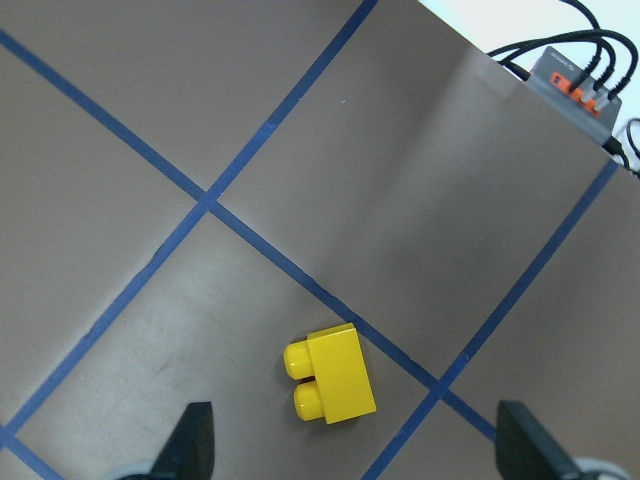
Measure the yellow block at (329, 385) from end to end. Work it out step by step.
Physical size ≈ 6.5 cm
Edge pixels: (316, 332), (339, 420)
Size in pixels = sqrt((339 - 316)^2 + (420 - 332)^2) = 91 px
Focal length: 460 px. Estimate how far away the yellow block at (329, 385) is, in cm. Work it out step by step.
Depth = focal length * physical size / size in pixels = 460 * 6.5 / 91 = 32.9 cm
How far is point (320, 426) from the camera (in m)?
0.368
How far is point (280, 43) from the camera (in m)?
0.379
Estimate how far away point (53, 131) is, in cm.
36.8
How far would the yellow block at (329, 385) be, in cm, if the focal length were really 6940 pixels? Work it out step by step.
Depth = focal length * physical size / size in pixels = 6940 * 6.5 / 91 = 495.7 cm
